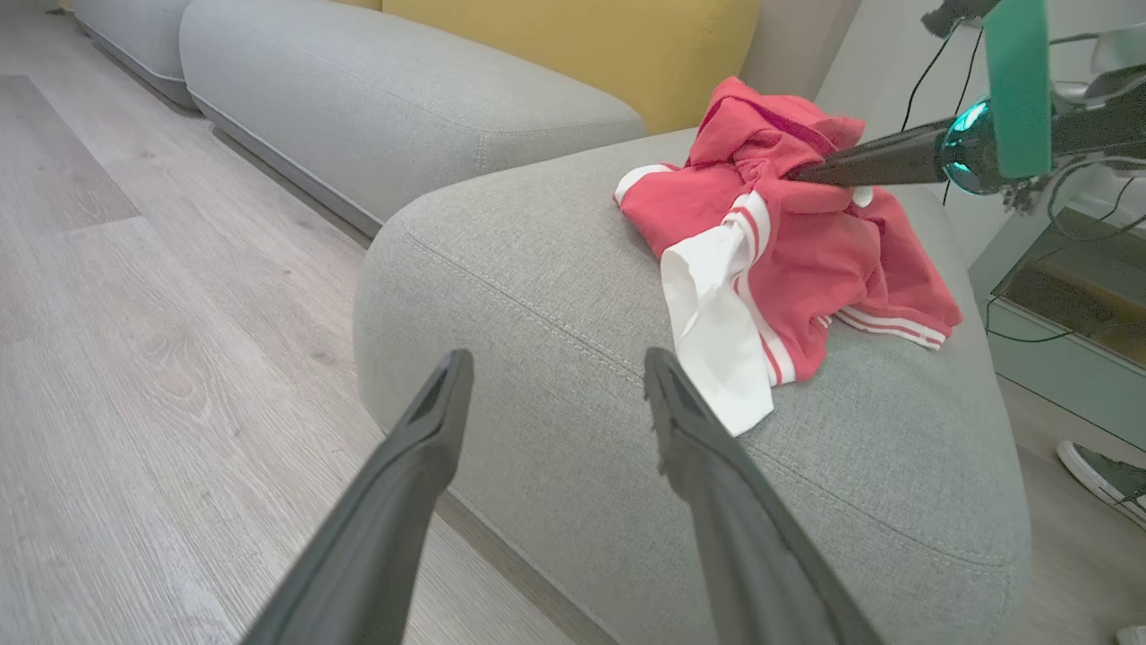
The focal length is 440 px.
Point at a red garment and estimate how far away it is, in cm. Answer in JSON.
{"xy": [842, 265], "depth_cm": 28.6}
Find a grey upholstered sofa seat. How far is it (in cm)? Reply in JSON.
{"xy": [511, 274], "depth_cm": 33.8}
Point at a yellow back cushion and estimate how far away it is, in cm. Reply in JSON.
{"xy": [650, 50], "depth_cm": 99.9}
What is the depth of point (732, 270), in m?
0.25
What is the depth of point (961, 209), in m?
1.13
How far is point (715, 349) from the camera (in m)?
0.26
